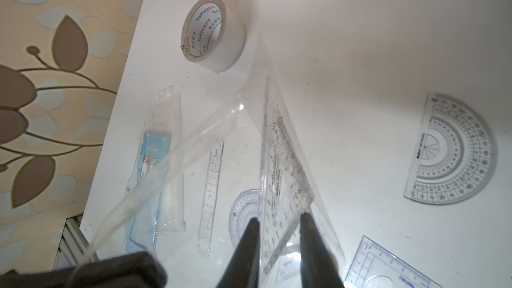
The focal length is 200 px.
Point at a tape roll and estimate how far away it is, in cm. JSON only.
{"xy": [220, 35], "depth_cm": 27.6}
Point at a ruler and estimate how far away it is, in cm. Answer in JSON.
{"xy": [214, 163], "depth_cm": 31.1}
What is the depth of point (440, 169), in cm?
18.2
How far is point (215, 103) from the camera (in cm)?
32.8
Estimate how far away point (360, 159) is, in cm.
21.5
